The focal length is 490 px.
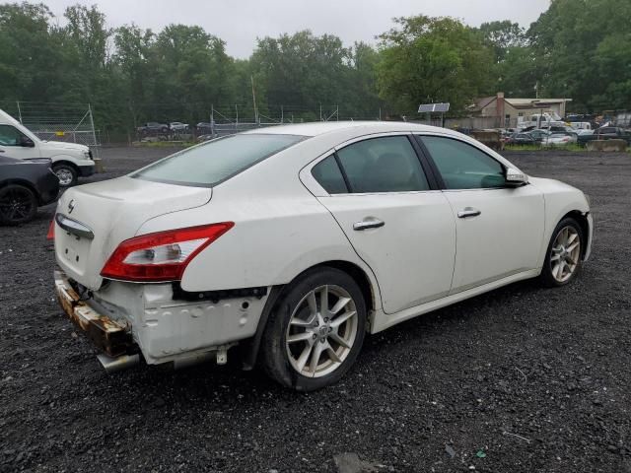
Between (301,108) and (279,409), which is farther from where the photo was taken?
(301,108)

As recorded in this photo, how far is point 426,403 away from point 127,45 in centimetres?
6919

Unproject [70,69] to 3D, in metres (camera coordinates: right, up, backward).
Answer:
(-26.26, 17.91, -52.25)

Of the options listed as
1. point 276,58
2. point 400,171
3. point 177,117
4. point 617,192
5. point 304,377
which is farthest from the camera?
point 276,58

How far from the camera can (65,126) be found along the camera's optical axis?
24.8 meters

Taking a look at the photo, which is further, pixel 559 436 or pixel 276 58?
pixel 276 58

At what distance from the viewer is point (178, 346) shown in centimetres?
232

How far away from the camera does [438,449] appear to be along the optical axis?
7.72ft

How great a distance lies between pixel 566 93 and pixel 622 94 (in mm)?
10276

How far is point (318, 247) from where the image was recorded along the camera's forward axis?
8.67 feet

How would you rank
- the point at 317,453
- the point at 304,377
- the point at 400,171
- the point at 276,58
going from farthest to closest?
the point at 276,58 > the point at 400,171 > the point at 304,377 > the point at 317,453

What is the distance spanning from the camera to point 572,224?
4562 millimetres

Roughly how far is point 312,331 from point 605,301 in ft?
9.69

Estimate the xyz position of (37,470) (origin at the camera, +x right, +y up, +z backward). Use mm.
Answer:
(-1264, -1067, -2221)

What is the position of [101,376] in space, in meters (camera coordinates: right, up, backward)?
(-1.34, -0.88, -3.05)

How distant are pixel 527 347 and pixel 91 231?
9.48 ft

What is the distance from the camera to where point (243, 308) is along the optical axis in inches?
96.0

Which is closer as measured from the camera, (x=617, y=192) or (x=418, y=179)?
(x=418, y=179)

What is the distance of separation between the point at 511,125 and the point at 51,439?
60687 mm

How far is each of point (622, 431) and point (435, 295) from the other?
131cm

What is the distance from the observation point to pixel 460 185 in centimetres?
361

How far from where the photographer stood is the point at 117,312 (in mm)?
2471

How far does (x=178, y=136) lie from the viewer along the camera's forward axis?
42.2 m
